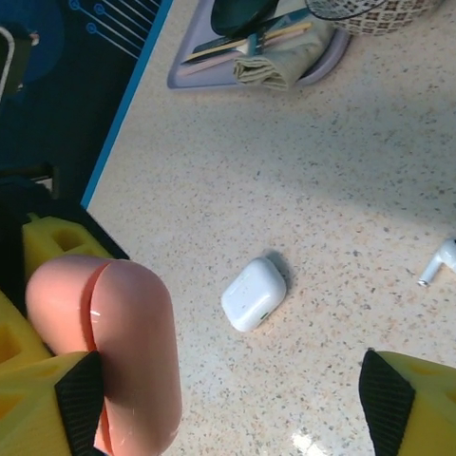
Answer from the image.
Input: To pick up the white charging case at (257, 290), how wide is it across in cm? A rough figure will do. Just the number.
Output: 4
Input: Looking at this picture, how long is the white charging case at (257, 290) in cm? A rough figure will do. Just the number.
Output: 6
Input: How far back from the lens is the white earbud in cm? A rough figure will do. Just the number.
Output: 21
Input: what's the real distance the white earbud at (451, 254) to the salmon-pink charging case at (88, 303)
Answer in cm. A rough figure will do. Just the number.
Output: 20
